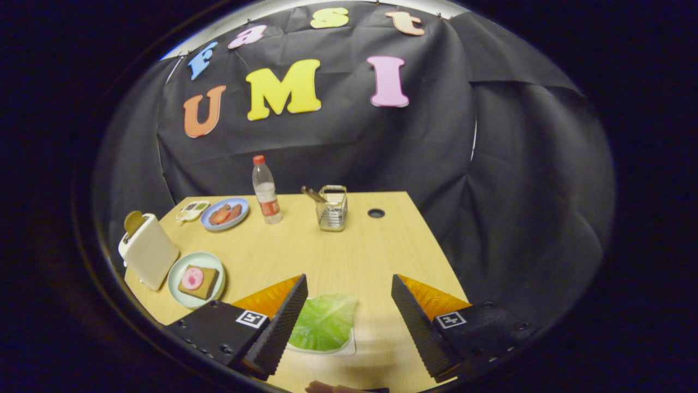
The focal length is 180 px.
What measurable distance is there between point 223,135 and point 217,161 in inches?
6.24

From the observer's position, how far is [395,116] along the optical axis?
2.120 feet

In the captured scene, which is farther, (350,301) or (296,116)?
(296,116)

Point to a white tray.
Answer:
[349, 350]

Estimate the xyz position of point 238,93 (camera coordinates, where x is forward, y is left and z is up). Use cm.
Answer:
(53.3, 55.7, 58.5)

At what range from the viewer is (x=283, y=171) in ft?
2.44

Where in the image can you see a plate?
(180, 268)

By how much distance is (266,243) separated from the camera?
39.9 cm

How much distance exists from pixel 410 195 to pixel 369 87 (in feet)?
1.97

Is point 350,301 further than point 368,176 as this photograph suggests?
No

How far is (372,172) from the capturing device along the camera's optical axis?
2.540 ft

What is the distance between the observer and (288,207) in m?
0.58

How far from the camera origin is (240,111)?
0.58 m

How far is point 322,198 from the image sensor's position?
0.41 meters

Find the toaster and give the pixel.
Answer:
[148,250]

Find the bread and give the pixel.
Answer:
[199, 281]

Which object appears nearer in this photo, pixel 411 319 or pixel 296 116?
pixel 411 319

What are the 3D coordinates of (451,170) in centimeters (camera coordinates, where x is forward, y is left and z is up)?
(72.8, -46.0, 16.0)

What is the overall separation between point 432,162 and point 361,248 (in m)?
0.59

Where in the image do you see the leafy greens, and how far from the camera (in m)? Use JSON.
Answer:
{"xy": [323, 323], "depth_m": 0.201}

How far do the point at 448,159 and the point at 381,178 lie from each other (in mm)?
340

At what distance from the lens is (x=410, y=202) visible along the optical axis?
58.0 centimetres
